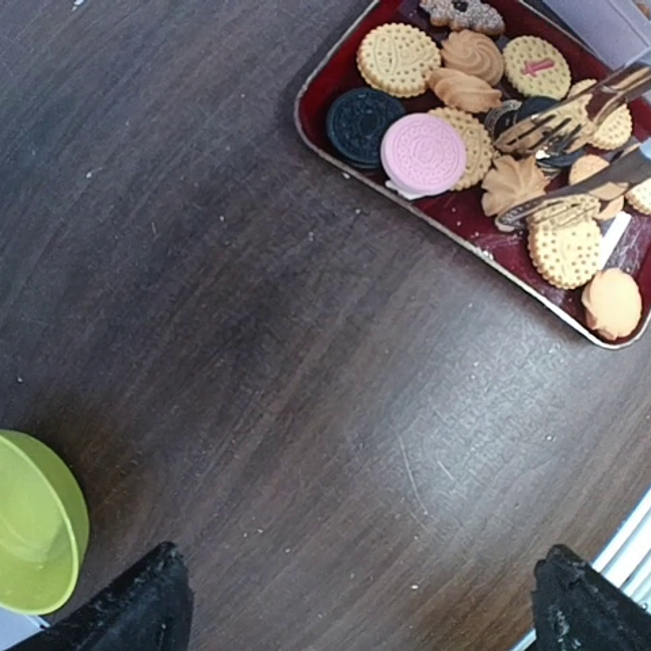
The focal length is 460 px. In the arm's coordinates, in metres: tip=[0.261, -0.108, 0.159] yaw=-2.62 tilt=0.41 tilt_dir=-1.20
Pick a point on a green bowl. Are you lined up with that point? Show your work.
Green bowl: at (7, 505)
Going straight down, the gripper lands at: (343, 432)
Offset right in the picture ~ -0.213 m
Offset up in the picture ~ -0.053 m
Picture right, in the arm's axes = (cos(yaw), sin(yaw)) = (cos(-2.62), sin(-2.62)) = (-0.867, -0.498)
Picture up, in the arm's axes = (-sin(yaw), cos(yaw)) = (0.498, -0.867)
Move = offset right * picture right + offset up * picture up = -0.213 * (-0.867, -0.498) + (-0.053) * (0.498, -0.867) = (0.158, 0.152) m
Goal = tip + move = (0.261, -0.108) + (0.158, 0.152) = (0.419, 0.044) m
Length of the move = sqrt(0.158**2 + 0.152**2) = 0.219 m
Lined up (within 0.02 m)? 0.219 >= 0.02, so no
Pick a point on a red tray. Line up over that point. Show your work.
Red tray: at (646, 251)
Going straight down, the gripper lands at: (343, 432)
Offset right in the picture ~ 0.195 m
Offset up in the picture ~ 0.108 m
Picture right, in the arm's axes = (cos(yaw), sin(yaw)) = (cos(-2.62), sin(-2.62)) = (-0.867, -0.498)
Picture up, in the arm's axes = (-sin(yaw), cos(yaw)) = (0.498, -0.867)
Move = offset right * picture right + offset up * picture up = 0.195 * (-0.867, -0.498) + 0.108 * (0.498, -0.867) = (-0.115, -0.191) m
Goal = tip + move = (0.261, -0.108) + (-0.115, -0.191) = (0.146, -0.299) m
Length of the move = sqrt((-0.115)**2 + (-0.191)**2) = 0.223 m
Already lined up (within 0.02 m)? 0.223 >= 0.02, so no
